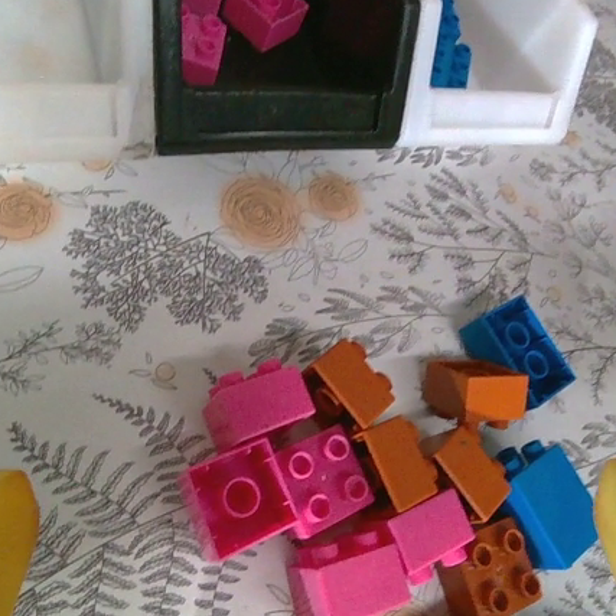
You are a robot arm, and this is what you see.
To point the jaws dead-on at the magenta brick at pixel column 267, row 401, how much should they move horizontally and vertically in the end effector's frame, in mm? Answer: Aligning the claw with the magenta brick at pixel column 267, row 401 in the gripper frame takes 15 millimetres left and 52 millimetres down.
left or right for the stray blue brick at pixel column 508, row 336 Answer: I'd say right.
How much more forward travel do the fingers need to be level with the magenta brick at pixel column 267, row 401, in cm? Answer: Roughly 9.3 centimetres.
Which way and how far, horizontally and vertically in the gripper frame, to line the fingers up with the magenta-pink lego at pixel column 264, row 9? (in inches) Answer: It's 0.9 inches left and 3.0 inches up in the gripper's frame.
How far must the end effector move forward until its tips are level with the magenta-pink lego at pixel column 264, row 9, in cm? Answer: 26.1 centimetres ahead.
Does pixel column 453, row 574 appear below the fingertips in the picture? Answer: Yes.
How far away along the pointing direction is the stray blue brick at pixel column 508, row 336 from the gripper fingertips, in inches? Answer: 6.2 inches forward.
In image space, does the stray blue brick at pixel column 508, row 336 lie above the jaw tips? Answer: Yes.
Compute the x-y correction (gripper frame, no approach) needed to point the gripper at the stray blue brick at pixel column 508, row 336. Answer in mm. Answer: The in-plane displacement from the gripper axis to the stray blue brick at pixel column 508, row 336 amounts to 94 millimetres right and 64 millimetres down.
